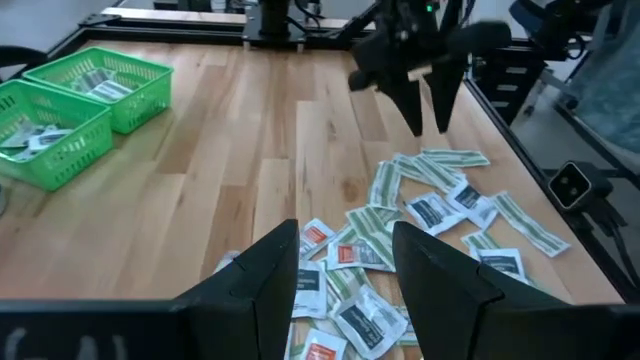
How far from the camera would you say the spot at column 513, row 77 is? around 0.747 m
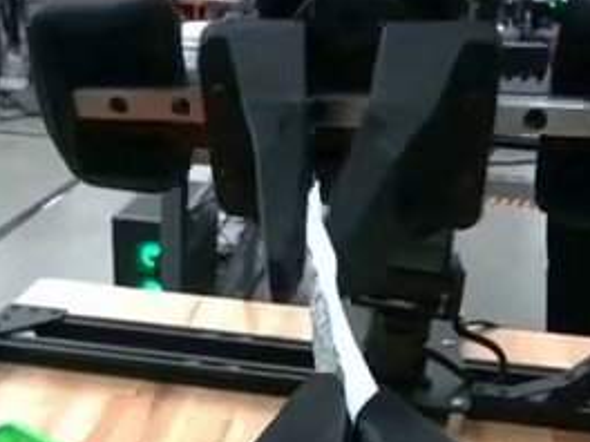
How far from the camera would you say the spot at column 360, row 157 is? around 0.161 m
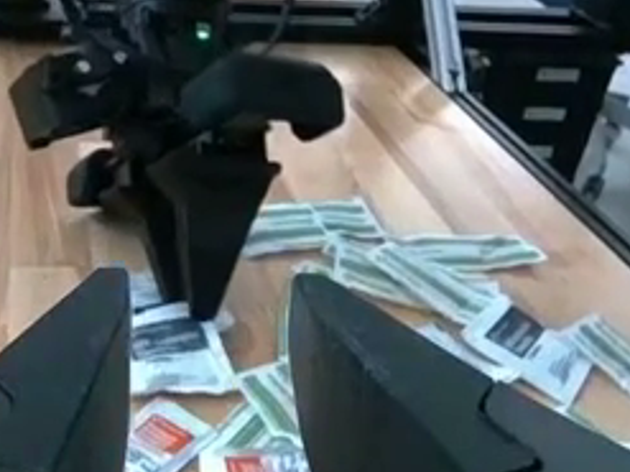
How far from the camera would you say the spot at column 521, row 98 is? around 0.898 m
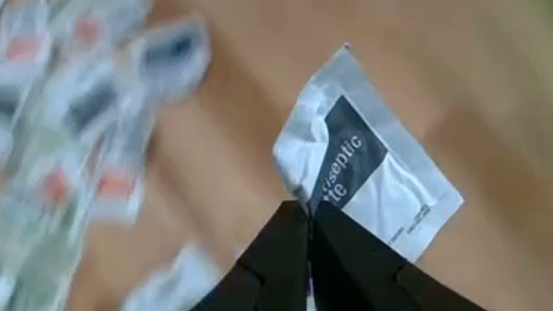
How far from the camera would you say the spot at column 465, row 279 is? around 0.250 m
